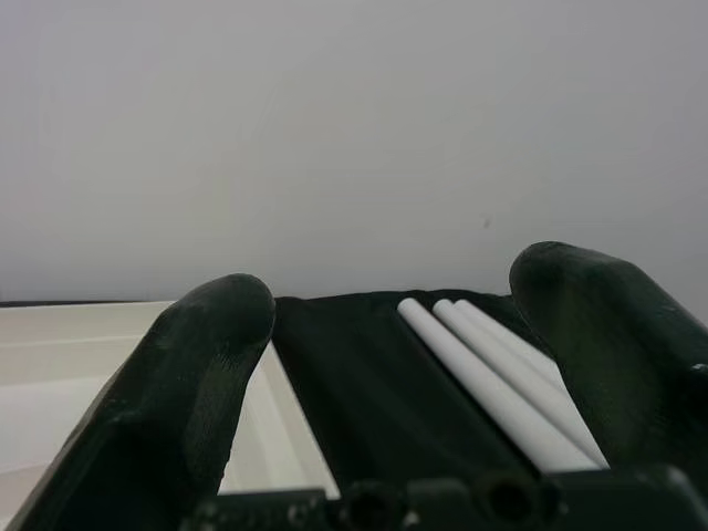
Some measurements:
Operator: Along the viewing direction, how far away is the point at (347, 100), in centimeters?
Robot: 51.6 cm
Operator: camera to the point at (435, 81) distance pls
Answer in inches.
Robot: 21.7 in
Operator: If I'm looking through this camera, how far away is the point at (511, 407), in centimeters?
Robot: 44.1 cm
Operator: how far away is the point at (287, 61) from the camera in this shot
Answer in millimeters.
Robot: 466 mm
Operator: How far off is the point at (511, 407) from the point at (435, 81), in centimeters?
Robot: 38.3 cm
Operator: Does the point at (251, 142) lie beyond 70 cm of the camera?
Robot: No
